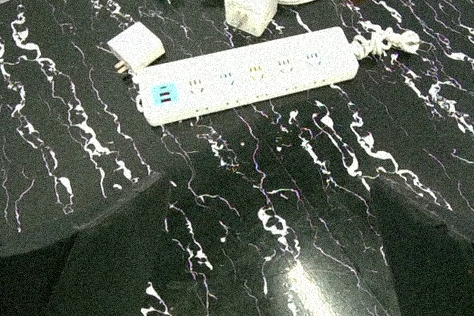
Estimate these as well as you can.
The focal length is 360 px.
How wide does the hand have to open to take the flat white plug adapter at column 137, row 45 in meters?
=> 0.061 m
